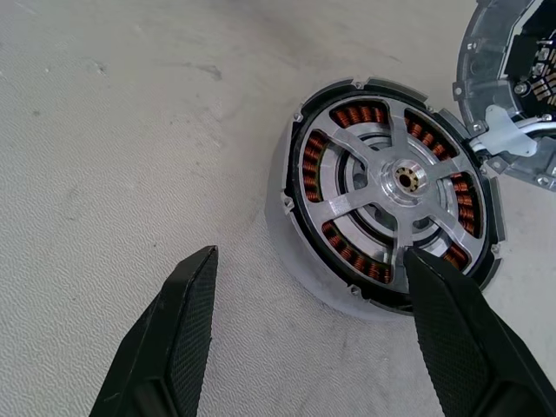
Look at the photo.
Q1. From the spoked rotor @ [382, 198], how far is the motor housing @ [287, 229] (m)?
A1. 0.04 m.

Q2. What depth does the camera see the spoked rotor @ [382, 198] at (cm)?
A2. 12 cm.

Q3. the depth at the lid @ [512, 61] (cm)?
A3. 12 cm.

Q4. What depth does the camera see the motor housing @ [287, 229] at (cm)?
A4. 11 cm.

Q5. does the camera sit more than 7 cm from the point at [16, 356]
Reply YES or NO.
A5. YES.

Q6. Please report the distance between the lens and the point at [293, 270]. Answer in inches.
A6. 5 in.

